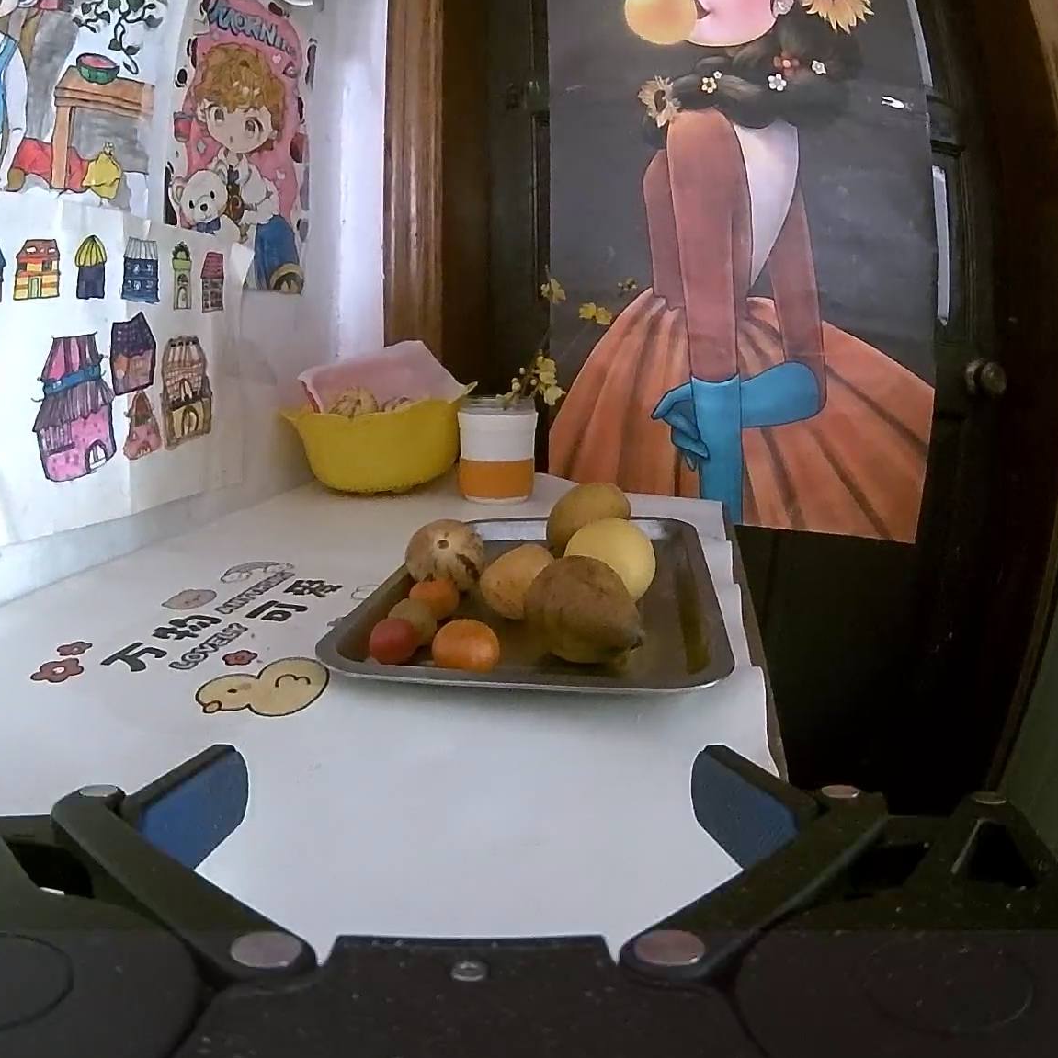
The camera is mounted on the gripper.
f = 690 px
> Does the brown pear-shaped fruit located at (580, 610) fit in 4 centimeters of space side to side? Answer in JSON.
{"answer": false}
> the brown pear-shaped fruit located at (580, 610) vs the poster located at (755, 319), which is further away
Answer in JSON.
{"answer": "poster"}
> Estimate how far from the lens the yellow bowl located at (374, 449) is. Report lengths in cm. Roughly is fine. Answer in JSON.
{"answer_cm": 69}
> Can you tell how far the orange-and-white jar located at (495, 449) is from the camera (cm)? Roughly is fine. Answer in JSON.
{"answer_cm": 68}
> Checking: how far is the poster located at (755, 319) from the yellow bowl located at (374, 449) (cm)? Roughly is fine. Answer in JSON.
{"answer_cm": 59}
